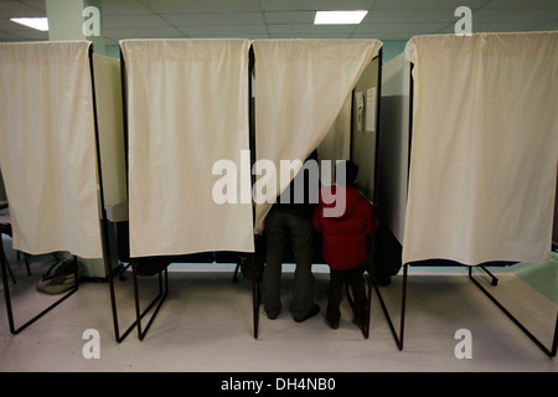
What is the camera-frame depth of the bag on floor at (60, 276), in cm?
299.0
